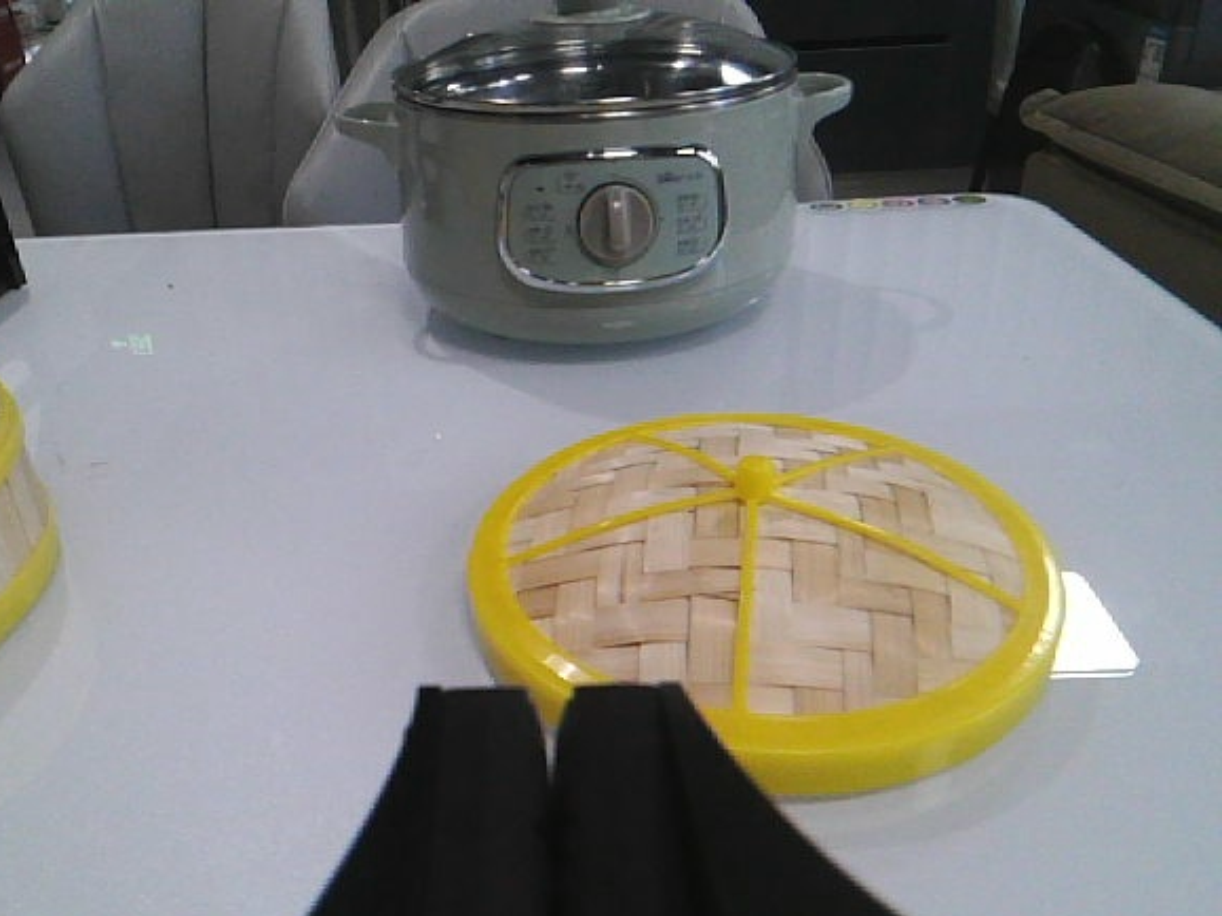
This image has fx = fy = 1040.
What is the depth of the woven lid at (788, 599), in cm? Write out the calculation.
Physical size ≈ 21.0 cm
Edge pixels: (496, 504), (1044, 683)
Size in the image = sqrt((1044 - 496)^2 + (683 - 504)^2) = 576 px
Distance from the camera = focal length * physical size / size in the image = 1040 * 21.0 / 576 = 37.9 cm
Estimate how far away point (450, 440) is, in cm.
52.7
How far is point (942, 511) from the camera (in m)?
0.394
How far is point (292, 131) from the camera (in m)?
1.380
